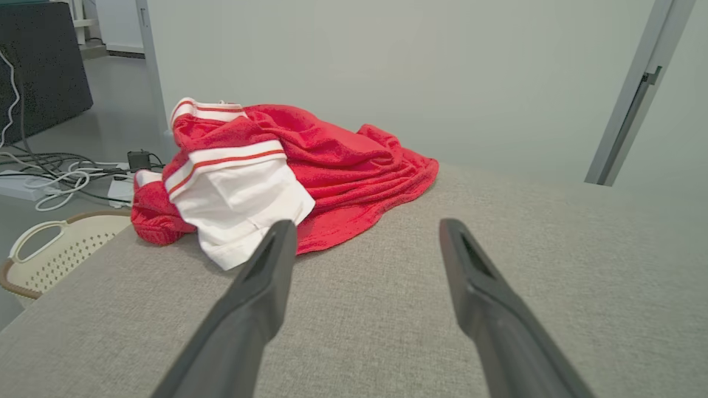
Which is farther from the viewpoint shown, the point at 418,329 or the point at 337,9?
the point at 337,9

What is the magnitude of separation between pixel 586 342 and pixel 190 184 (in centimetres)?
28.5

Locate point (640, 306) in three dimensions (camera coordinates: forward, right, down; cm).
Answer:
(24.6, 20.4, 7.7)

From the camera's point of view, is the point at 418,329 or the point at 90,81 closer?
the point at 418,329

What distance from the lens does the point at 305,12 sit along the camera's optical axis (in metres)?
0.573

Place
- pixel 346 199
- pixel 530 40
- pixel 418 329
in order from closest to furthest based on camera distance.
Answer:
pixel 418 329, pixel 346 199, pixel 530 40

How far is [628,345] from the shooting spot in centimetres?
22.1

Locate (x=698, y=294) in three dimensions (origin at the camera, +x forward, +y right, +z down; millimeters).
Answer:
(256, 262, 74)

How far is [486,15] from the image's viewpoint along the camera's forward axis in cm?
53.0

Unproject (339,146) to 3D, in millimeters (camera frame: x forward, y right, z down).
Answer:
(324, -14, -47)

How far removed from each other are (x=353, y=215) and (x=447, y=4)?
0.409 m

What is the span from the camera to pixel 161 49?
65.0cm

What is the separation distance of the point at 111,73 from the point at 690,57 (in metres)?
2.229

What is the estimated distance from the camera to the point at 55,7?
1180 mm

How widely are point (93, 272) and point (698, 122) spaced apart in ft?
2.771

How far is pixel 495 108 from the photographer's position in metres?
0.599

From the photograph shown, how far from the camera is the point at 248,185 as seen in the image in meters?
0.275

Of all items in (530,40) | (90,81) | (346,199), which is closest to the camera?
(346,199)

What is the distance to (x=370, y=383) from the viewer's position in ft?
0.671

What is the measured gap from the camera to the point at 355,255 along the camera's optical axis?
287 mm

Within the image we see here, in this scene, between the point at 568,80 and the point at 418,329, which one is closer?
the point at 418,329

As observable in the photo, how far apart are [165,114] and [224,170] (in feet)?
1.851

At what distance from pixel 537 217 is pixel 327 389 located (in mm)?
245
